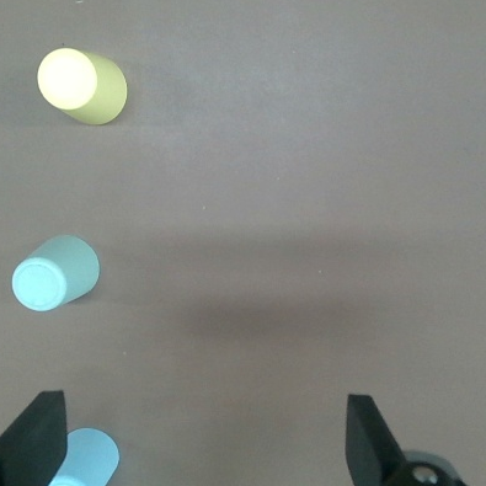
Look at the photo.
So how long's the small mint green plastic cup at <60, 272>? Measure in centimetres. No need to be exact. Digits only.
10
